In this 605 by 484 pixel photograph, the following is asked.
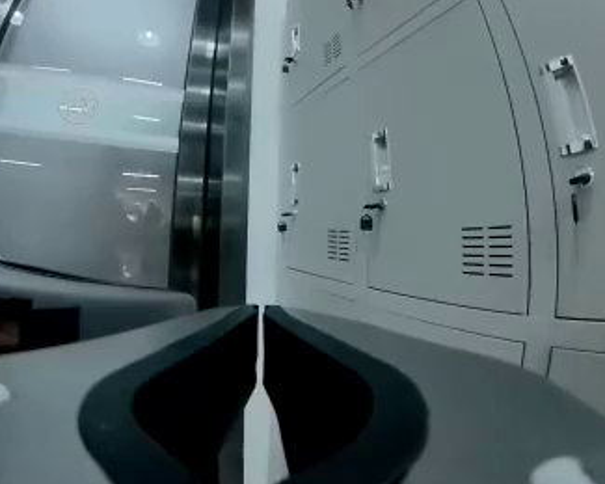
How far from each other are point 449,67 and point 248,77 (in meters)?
0.584

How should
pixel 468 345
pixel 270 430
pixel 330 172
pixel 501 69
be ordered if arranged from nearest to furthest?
pixel 501 69 < pixel 468 345 < pixel 330 172 < pixel 270 430

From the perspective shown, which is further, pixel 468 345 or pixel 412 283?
pixel 412 283

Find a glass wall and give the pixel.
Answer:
(43, 125)

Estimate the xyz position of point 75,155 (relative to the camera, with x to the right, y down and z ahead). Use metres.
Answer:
(-0.686, -0.230, 0.660)

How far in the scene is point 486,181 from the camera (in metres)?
0.314

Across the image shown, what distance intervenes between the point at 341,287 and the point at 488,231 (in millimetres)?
299

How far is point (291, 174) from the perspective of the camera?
72.6 cm

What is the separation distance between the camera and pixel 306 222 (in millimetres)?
668

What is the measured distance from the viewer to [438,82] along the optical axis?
1.148ft

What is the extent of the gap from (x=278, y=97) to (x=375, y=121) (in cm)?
42.5

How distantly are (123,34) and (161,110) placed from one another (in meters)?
0.337

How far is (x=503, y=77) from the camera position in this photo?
0.271m

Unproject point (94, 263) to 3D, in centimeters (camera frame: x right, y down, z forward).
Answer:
(-61.0, 9.2, 71.9)

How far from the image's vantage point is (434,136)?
1.215 feet

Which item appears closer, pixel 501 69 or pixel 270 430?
pixel 501 69

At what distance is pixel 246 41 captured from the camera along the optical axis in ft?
2.297

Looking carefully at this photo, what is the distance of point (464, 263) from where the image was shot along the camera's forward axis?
34.8 centimetres
